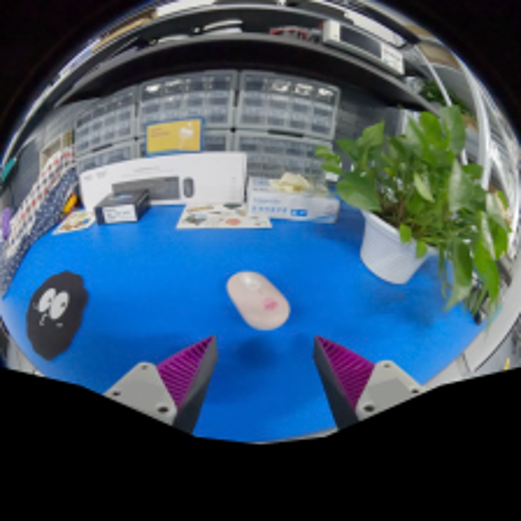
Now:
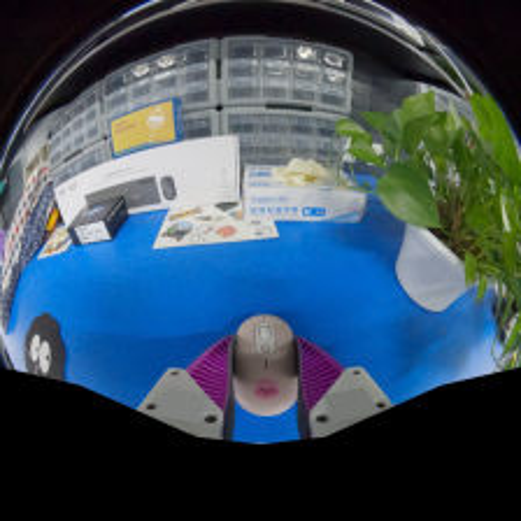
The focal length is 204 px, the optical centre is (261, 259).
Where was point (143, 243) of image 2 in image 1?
[166, 225]
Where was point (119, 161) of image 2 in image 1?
[148, 160]
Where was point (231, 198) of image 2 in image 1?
[237, 201]
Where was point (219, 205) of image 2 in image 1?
[227, 205]
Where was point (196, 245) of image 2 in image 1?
[210, 228]
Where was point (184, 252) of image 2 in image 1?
[200, 234]
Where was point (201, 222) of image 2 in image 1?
[213, 215]
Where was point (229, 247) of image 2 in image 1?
[235, 231]
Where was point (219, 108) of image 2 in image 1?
[233, 130]
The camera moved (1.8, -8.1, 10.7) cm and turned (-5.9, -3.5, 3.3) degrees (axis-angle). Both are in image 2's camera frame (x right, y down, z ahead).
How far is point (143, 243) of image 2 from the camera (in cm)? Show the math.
In image 1: (166, 225)
Lens distortion: too large to triangulate
Depth ≈ 32.0 cm
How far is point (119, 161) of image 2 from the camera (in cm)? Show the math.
In image 1: (148, 160)
Lens distortion: too large to triangulate
Depth ≈ 30.5 cm
